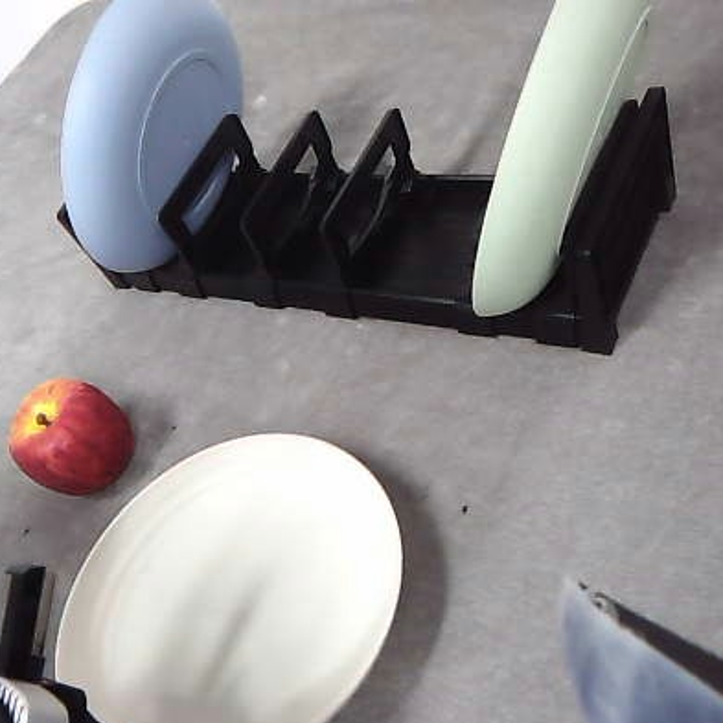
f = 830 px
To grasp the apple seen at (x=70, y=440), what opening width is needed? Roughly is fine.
8 cm or so.
